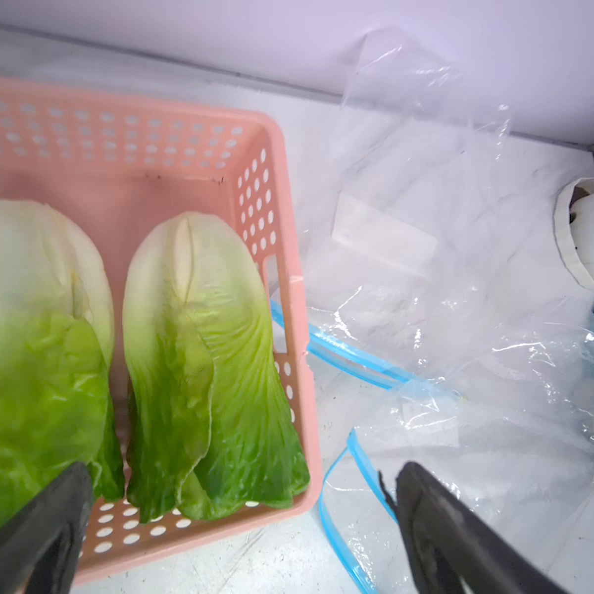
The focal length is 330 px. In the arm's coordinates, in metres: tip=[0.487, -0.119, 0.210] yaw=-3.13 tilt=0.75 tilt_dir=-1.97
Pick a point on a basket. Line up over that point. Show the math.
Basket: pixel (90, 122)
Where the gripper would land: (196, 432)
Error right in the picture ≈ -0.068 m
Error up in the picture ≈ 0.178 m
Picture right, in the arm's axes = (cos(yaw), sin(yaw)) = (cos(-3.13), sin(-3.13)) = (-1.000, -0.012)
Picture up, in the arm's axes = (-sin(yaw), cos(yaw)) = (0.012, -1.000)
Move = error right × picture right + error up × picture up = -0.068 × (-1.000, -0.012) + 0.178 × (0.012, -1.000) = (0.070, -0.177) m
Target = tip + move = (0.487, -0.119) + (0.070, -0.177) = (0.557, -0.296) m
Distance to move = √(0.070² + (-0.177)²) = 0.190 m
Lined up before moving (within 0.02 m)? 0.190 ≥ 0.02, so no
